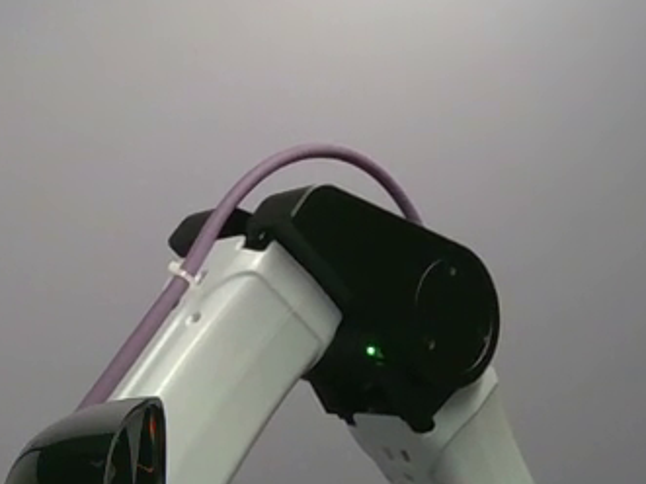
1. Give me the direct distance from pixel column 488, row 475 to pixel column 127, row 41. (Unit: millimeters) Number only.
576
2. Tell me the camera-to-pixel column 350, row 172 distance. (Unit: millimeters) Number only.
785
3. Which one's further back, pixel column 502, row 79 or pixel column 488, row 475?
pixel column 502, row 79
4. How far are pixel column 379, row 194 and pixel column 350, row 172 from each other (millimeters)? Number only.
33
